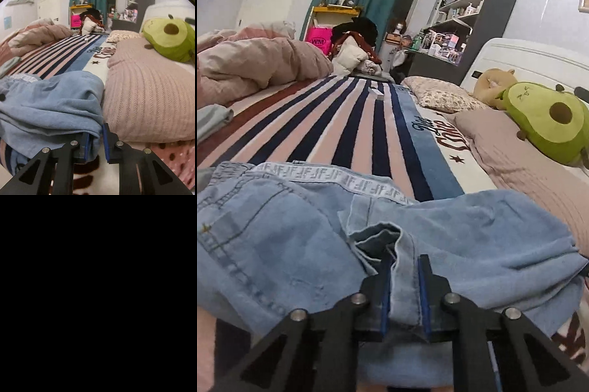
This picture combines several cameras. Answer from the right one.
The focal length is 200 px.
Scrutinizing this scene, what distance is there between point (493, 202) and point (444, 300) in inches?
7.78

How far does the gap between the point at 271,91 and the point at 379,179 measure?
69.0 centimetres

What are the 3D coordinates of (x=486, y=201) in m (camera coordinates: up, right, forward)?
(-0.006, 0.121, 0.237)

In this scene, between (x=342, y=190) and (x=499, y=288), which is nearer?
(x=499, y=288)

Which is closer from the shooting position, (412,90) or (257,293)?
(257,293)

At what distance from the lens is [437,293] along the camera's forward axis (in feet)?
0.27

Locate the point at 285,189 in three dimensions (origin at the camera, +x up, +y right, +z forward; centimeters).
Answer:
(0.8, -10.8, 18.0)

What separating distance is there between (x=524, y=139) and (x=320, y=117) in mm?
595

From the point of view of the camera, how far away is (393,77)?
6.007 ft

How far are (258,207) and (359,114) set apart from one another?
44.8 centimetres

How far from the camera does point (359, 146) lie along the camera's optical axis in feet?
1.23

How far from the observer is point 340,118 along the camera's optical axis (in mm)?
476

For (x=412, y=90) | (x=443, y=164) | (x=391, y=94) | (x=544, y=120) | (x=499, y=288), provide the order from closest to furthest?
(x=499, y=288) < (x=443, y=164) < (x=544, y=120) < (x=391, y=94) < (x=412, y=90)

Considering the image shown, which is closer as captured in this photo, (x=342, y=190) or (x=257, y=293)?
(x=257, y=293)

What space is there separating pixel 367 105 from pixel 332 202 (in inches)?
20.71

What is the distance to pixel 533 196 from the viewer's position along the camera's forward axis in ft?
0.98

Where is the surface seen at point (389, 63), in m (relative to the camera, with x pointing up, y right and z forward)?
(1.894, -0.071, 2.375)

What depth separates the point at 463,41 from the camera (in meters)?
1.49

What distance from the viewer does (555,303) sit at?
0.13 metres

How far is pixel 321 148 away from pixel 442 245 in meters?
0.27

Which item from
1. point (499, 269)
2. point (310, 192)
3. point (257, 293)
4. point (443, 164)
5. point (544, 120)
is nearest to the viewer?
point (257, 293)

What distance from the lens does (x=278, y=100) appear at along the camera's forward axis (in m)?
0.51

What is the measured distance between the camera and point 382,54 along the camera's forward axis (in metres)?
2.36
